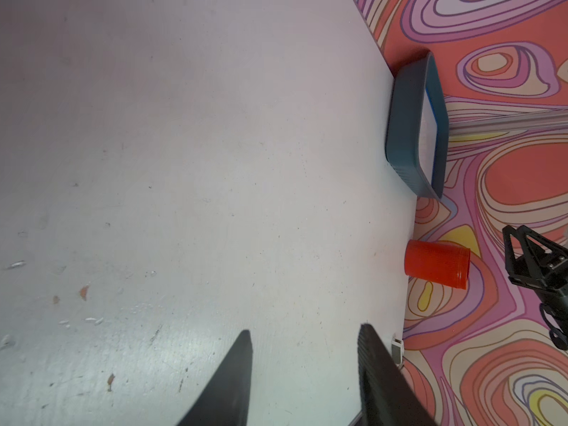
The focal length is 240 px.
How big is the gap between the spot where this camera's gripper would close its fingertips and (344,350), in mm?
399

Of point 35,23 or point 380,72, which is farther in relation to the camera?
point 380,72

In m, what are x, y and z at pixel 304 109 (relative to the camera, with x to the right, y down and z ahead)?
(0.027, -0.125, 0.302)

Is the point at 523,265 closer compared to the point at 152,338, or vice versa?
the point at 152,338

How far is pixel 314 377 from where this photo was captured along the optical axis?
0.365 m

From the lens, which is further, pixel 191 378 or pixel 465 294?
pixel 465 294

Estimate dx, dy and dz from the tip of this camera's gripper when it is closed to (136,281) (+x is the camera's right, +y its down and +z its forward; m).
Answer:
(-0.111, -0.003, 0.083)

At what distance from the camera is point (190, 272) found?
0.683 feet

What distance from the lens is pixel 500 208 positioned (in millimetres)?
655

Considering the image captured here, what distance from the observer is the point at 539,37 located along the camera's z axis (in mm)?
419

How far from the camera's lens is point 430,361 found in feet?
2.365

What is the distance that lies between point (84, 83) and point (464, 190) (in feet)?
2.944

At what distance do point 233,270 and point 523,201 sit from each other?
82.0 cm

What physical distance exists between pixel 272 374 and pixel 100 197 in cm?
25.8

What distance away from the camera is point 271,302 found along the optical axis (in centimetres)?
28.3

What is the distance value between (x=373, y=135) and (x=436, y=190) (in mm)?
392

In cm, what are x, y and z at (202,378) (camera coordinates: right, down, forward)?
(-7.3, 14.2, 22.5)

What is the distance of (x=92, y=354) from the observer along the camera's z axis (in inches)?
6.44

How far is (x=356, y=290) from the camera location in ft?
1.499

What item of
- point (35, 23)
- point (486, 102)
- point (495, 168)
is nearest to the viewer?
point (35, 23)

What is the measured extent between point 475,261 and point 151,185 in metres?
0.847

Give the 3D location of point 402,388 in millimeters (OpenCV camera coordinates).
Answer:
(33, 45, 65)

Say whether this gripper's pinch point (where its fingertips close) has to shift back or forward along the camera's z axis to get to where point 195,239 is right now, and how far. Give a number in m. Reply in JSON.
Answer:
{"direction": "forward", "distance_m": 0.113}

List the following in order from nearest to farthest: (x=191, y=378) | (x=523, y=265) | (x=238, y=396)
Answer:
(x=238, y=396)
(x=191, y=378)
(x=523, y=265)

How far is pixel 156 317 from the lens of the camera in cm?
19.1

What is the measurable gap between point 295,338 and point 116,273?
23.4 cm

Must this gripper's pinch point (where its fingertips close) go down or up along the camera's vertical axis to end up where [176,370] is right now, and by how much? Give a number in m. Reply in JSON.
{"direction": "down", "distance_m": 0.073}
